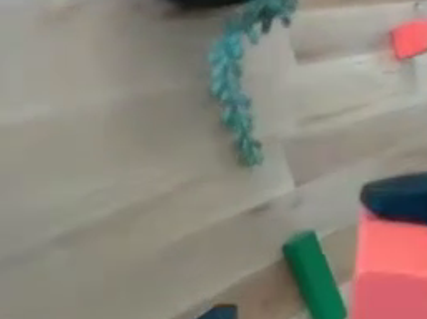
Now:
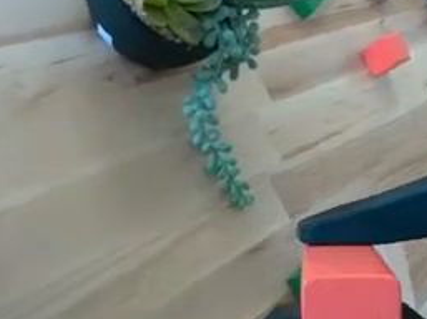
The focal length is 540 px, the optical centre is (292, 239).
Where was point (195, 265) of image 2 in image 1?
[195, 214]
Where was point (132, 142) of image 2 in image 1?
[151, 77]
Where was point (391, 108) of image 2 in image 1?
[411, 94]
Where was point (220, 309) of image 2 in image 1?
[213, 264]
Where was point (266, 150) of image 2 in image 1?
[284, 112]
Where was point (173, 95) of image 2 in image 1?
[201, 37]
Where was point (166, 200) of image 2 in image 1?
[177, 144]
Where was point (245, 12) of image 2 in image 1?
out of view
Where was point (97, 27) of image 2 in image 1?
out of view
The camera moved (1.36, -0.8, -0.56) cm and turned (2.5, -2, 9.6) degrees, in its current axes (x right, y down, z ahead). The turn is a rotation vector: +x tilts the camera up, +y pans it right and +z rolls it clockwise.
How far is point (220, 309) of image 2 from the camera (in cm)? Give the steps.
In image 1: (213, 264)
Lens distortion: small
Corrected for the turn = (213, 264) rotated by (-2.5, 2, -9.6) degrees = (239, 299)
Disparity in x = 239 - 220 = 19 px
Pixels from centre = 239 - 292 = -53 px
Depth = (focal length * move right - pixels from centre * move ahead) / disparity = (540 * 1.36 - (-53) * (-0.56)) / 19 = (734.4 - 29.68) / 19 = 704.72 / 19 = 37.1 cm
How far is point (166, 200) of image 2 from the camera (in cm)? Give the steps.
In image 1: (177, 144)
Lens distortion: small
Corrected for the turn = (177, 144) rotated by (-2.5, 2, -9.6) degrees = (185, 187)
Disparity in x = 185 - 166 = 19 px
Pixels from centre = 185 - 292 = -107 px
Depth = (focal length * move right - pixels from centre * move ahead) / disparity = (540 * 1.36 - (-107) * (-0.56)) / 19 = (734.4 - 59.92) / 19 = 674.48 / 19 = 35.5 cm
